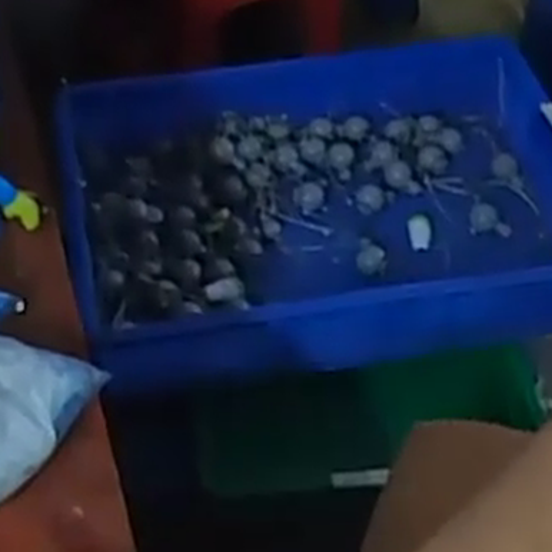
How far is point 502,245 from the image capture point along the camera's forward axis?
1.37 metres

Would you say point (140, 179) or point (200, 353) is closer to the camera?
point (200, 353)

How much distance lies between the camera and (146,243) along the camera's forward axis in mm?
1370

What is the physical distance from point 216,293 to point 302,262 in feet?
0.43

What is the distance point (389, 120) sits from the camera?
5.143ft

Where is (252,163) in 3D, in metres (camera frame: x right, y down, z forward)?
(-0.032, -0.154, 1.483)

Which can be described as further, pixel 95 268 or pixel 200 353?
pixel 95 268

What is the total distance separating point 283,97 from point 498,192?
1.090 ft

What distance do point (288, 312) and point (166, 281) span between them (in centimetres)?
20.9

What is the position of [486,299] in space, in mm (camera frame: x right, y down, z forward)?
(232, 25, 1216)

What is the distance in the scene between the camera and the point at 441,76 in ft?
5.12

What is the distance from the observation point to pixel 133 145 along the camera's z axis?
1.52 metres

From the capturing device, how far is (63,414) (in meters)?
0.76

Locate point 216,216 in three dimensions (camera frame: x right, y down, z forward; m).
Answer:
(-0.077, -0.077, 1.400)

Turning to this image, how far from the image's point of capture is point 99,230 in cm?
135.4

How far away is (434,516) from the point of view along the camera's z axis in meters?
1.01

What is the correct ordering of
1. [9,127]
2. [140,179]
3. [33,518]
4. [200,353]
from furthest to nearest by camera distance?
[140,179] → [9,127] → [200,353] → [33,518]

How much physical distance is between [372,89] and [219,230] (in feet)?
1.16

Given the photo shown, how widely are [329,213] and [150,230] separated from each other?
235 millimetres

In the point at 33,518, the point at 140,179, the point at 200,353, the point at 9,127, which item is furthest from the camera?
the point at 140,179

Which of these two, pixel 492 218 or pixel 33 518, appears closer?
pixel 33 518

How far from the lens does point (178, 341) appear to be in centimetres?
115.4

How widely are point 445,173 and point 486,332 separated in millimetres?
301
